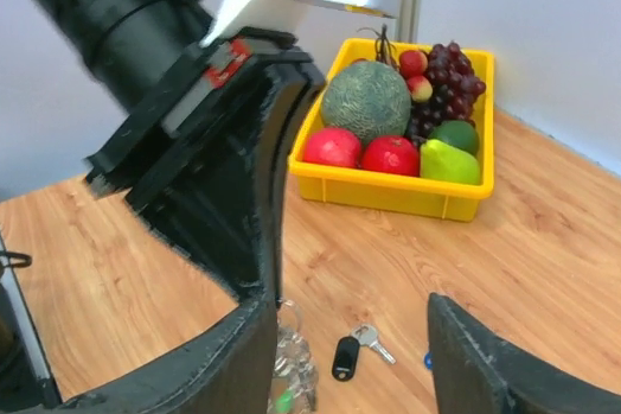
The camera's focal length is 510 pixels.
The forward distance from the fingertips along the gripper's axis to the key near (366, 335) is 174 mm.
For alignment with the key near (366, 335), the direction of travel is right.
